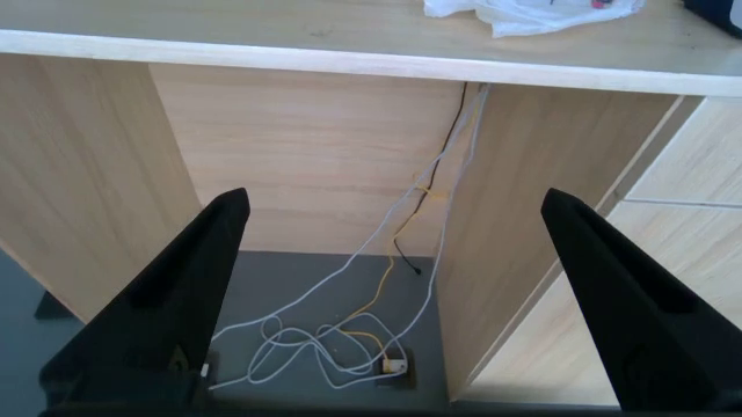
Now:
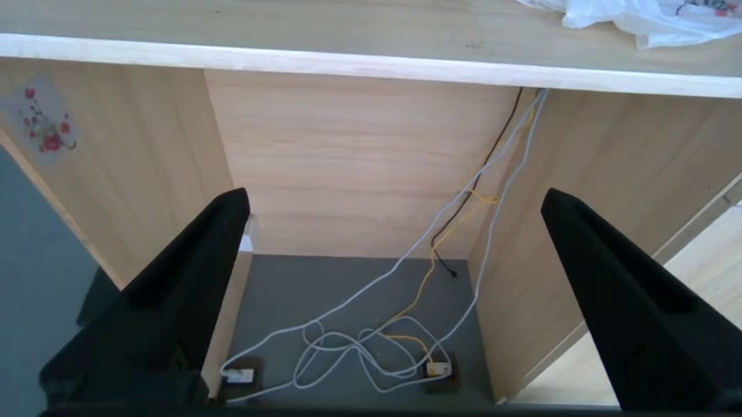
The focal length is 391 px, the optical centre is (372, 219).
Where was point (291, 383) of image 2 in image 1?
[245, 378]
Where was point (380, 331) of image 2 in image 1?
[339, 327]
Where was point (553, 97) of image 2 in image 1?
[493, 93]
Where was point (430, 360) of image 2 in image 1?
[385, 357]
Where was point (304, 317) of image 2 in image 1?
[263, 313]
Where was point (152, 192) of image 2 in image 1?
[78, 185]
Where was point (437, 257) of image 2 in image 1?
[399, 254]
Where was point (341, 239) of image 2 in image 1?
[303, 235]
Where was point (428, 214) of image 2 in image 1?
[387, 211]
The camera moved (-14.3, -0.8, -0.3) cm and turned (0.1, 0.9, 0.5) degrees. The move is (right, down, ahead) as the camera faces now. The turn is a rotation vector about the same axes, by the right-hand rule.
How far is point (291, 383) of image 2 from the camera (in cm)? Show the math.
Same point in image 1: (245, 378)
Lens distortion: small
Without the rotation = (245, 378) rotated by (-0.1, -0.9, -0.5) degrees = (239, 381)
Disparity in x = 239 - 291 = -52 px
Pixels from centre = 239 - 372 = -133 px
Depth = (focal length * move right - pixels from centre * move ahead) / disparity = (391 * (-14.3) - (-133) * (-0.3)) / (-52) = (-5591.3 - 39.9) / (-52) = -5631.2 / (-52) = 108.3 cm
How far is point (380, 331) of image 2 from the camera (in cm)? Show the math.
Same point in image 1: (339, 327)
Lens distortion: small
Without the rotation = (339, 327) rotated by (-0.1, -0.9, -0.5) degrees = (334, 328)
Disparity in x = 334 - 380 = -46 px
Pixels from centre = 334 - 372 = -38 px
Depth = (focal length * move right - pixels from centre * move ahead) / disparity = (391 * (-14.3) - (-38) * (-0.3)) / (-46) = (-5591.3 - 11.4) / (-46) = -5602.7 / (-46) = 121.8 cm
